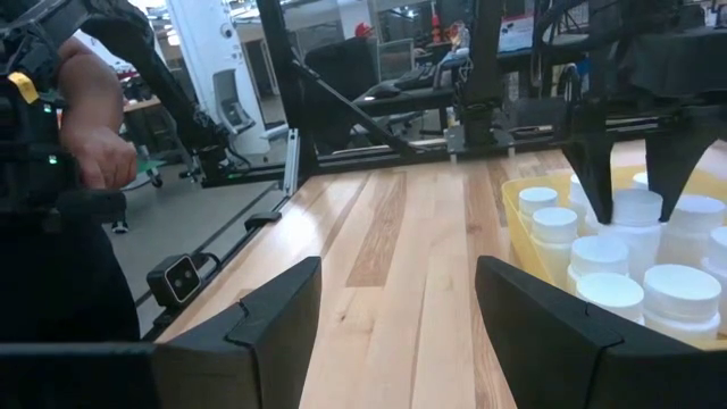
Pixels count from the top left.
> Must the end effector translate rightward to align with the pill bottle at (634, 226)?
Yes
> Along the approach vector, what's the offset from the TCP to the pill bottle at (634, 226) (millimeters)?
Approximately 157 mm
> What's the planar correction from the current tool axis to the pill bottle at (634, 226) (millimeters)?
191 mm right, 55 mm down
